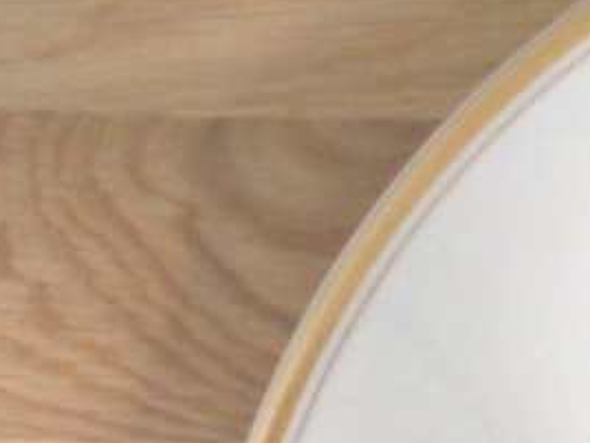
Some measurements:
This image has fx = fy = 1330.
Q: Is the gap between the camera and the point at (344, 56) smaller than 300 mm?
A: yep
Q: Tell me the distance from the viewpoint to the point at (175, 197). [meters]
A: 0.201 m
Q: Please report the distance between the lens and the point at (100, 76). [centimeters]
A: 20.3 cm
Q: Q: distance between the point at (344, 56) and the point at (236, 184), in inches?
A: 1.0 in
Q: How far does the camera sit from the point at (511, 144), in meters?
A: 0.179 m
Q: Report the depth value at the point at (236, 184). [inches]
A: 7.9 in
